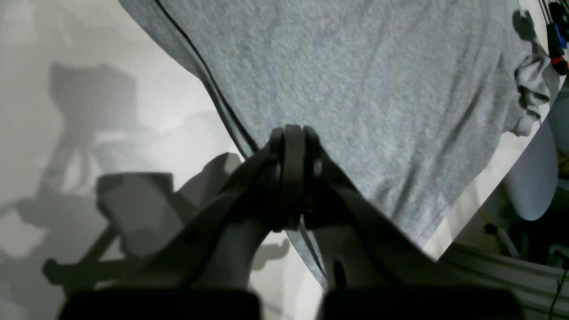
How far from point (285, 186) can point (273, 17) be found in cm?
18.3

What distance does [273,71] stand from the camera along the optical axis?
0.703 feet

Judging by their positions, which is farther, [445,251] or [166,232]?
[445,251]

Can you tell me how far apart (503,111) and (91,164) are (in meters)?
0.523

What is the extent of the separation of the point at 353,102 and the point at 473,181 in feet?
0.816

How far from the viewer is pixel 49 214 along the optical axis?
156mm

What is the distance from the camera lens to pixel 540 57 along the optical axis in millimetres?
424

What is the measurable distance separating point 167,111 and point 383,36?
9.39 inches

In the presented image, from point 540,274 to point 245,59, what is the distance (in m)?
0.420

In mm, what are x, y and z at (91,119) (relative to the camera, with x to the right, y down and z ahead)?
(-136, -30, 164)

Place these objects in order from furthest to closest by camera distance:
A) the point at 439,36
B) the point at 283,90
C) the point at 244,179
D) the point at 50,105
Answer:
the point at 439,36 → the point at 283,90 → the point at 50,105 → the point at 244,179

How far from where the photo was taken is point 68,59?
0.159 m

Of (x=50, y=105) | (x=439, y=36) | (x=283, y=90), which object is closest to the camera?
(x=50, y=105)

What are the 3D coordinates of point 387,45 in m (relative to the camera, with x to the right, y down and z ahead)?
(0.110, -0.132, 0.270)

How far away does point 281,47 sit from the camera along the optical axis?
0.714 feet

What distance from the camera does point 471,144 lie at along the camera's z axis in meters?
0.334

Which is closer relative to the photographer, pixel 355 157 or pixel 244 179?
pixel 244 179

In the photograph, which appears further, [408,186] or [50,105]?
[408,186]

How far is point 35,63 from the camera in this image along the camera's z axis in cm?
15.3

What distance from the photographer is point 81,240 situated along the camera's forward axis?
6.41 inches

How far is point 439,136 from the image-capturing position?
30.5cm

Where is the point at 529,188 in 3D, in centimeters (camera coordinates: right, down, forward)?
(98.4, 10.7, 97.6)

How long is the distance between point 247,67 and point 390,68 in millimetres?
165
